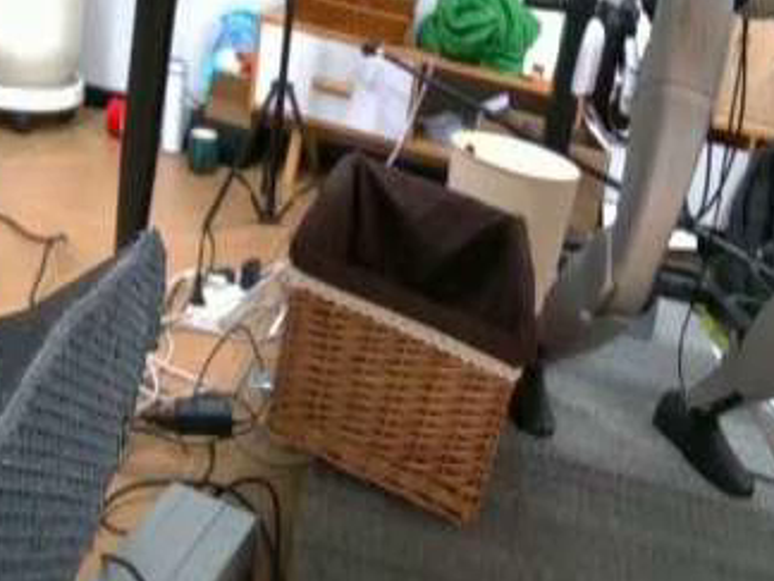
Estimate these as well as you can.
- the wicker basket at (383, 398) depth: 98.1 cm
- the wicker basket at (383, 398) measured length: 28.5 cm
